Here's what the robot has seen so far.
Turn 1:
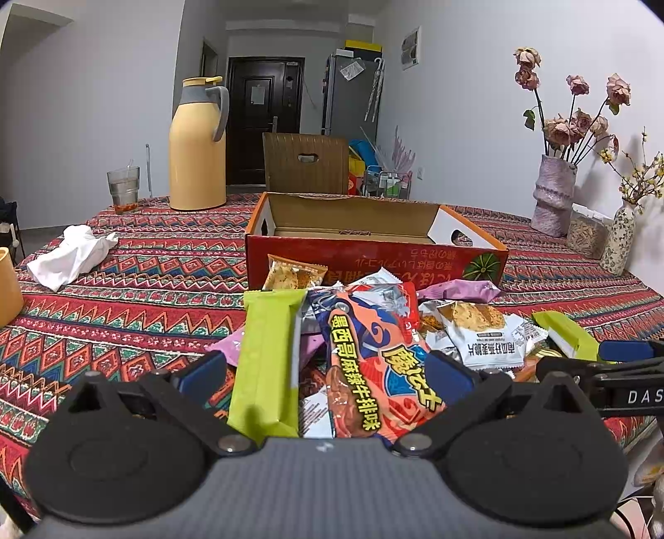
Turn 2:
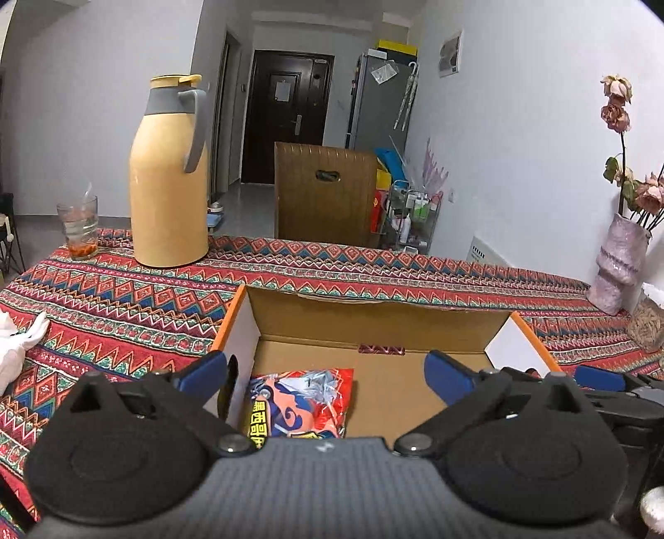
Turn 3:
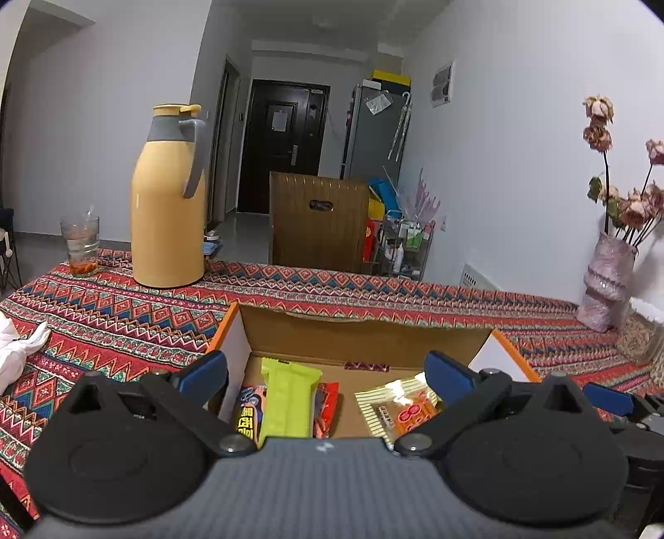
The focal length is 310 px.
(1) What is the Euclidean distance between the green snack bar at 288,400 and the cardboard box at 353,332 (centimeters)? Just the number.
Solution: 14.2
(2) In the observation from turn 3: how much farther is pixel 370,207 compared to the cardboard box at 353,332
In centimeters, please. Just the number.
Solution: 226.3
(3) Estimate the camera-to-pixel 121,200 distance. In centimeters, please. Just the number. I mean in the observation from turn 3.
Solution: 239.3
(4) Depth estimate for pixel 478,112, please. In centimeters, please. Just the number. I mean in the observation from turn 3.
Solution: 145.3
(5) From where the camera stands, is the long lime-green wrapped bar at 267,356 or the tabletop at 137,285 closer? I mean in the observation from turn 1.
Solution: long lime-green wrapped bar
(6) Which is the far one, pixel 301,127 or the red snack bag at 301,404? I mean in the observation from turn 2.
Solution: pixel 301,127
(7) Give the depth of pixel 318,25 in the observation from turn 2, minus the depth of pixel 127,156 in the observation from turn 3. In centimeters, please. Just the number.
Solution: 123.5
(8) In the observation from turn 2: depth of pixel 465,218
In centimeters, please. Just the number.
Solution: 164.5
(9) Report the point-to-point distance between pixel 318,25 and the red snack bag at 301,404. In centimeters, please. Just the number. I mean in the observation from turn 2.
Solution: 504.1
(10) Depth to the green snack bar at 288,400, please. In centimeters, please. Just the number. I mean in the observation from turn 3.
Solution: 23.4
